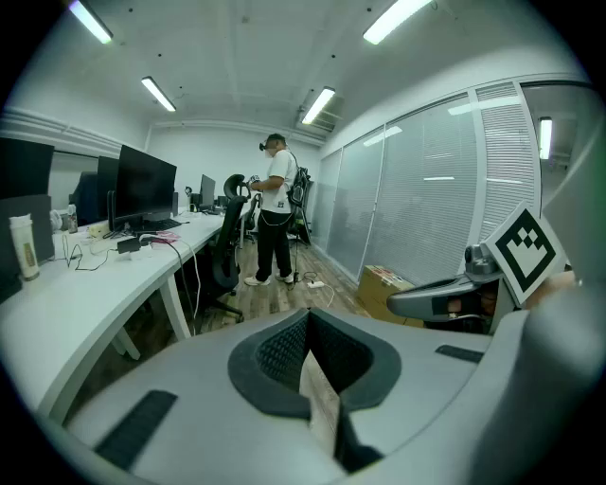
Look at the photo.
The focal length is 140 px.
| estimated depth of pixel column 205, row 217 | 1.35 meters |
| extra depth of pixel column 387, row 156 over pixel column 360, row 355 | 1.52 meters |
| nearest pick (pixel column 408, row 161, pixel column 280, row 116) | pixel column 408, row 161 |
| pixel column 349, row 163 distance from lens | 2.41 meters |
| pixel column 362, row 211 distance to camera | 2.08 meters |
